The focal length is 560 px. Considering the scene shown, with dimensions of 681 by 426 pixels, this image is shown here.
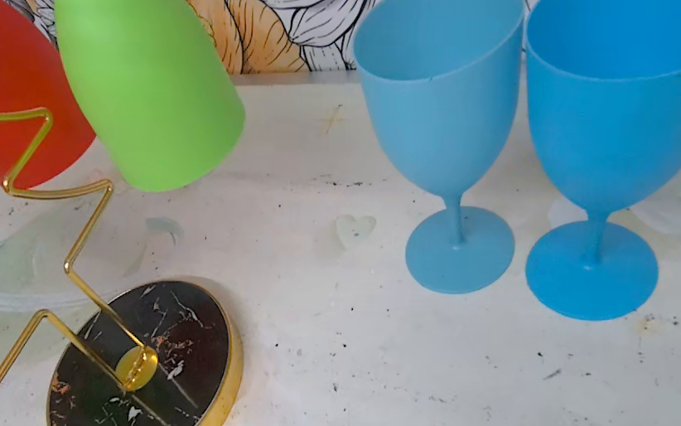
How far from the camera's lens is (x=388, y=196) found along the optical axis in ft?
1.534

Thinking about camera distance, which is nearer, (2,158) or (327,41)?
(2,158)

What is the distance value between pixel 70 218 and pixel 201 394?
11.69 inches

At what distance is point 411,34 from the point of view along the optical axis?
338 mm

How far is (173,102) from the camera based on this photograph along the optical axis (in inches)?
11.21

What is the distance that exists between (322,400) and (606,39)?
24.8 cm

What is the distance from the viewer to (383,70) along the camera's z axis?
331 mm

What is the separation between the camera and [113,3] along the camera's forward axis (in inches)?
10.28

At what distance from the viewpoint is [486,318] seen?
37.2 centimetres

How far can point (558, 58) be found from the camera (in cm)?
30.5

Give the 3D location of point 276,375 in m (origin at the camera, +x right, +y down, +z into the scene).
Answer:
(-0.047, 0.110, 0.381)

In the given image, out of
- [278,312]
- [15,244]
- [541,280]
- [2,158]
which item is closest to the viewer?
[2,158]

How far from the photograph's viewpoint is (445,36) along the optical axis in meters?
0.341

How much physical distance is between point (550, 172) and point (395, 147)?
8.0 centimetres

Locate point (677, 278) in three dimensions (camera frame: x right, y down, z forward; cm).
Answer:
(20.2, 4.1, 36.0)

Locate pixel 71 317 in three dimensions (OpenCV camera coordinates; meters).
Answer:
(-0.243, 0.089, 0.469)

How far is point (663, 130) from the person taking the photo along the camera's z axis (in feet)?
0.836

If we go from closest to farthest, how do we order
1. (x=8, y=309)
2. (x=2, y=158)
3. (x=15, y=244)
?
(x=2, y=158) → (x=8, y=309) → (x=15, y=244)

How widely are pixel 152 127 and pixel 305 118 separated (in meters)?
0.286

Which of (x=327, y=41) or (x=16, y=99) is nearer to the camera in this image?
(x=16, y=99)

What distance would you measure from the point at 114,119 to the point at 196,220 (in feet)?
0.765

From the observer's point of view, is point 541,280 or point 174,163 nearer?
point 174,163

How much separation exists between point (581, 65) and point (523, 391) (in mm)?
171
